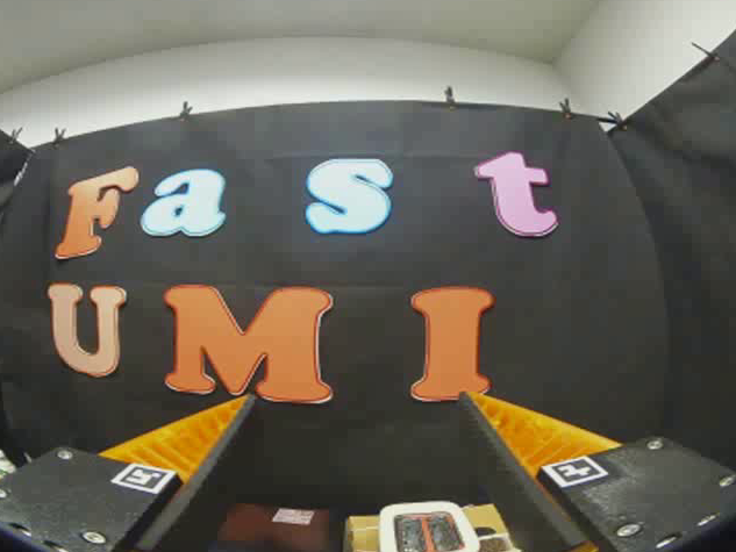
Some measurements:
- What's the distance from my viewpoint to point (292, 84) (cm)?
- about 179.3 cm
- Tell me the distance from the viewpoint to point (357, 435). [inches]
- about 30.3 in
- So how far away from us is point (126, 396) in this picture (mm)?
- about 772 mm
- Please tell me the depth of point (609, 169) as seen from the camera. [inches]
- about 38.6 in
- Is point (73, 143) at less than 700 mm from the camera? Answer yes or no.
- no
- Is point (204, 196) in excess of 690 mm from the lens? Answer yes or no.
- yes
